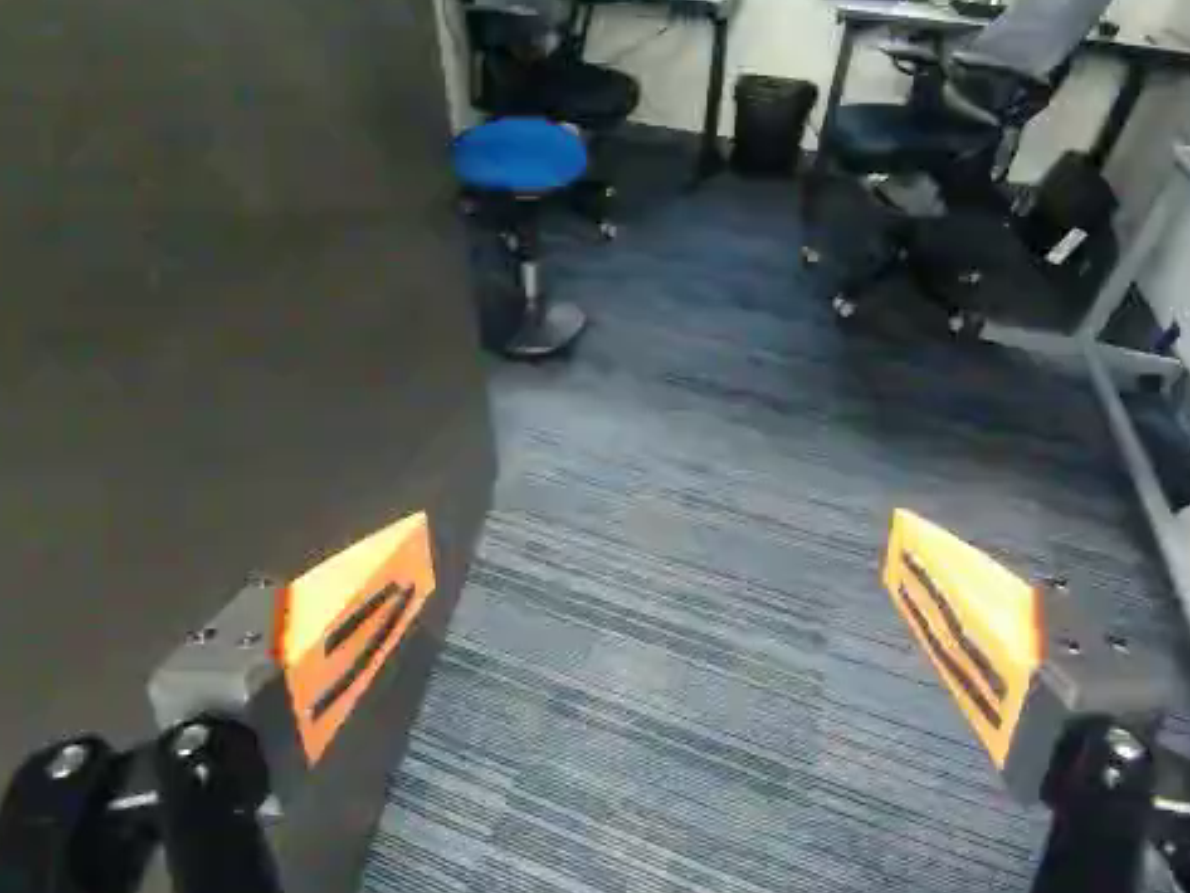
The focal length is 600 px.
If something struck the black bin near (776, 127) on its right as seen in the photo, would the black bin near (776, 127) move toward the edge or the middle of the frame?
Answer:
the middle
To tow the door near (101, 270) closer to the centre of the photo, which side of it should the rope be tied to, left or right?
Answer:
right
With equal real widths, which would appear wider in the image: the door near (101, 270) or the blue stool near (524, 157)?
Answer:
the door
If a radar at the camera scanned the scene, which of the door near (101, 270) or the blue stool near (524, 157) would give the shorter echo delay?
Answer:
the door
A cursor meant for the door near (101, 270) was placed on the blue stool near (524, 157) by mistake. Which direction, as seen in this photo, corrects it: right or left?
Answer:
left
